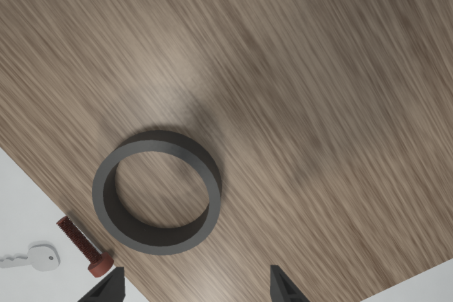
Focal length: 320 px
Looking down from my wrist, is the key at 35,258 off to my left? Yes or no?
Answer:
yes
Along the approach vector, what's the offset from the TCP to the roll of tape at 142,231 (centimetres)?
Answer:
Estimated 8.8 cm.
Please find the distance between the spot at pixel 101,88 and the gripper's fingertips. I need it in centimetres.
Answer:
That's about 14.6 cm.
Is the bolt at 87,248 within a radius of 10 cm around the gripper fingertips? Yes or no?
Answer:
no
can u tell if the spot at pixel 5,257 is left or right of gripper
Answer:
Hmm, left.
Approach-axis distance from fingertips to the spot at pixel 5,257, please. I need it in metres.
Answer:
Something like 0.116 m.
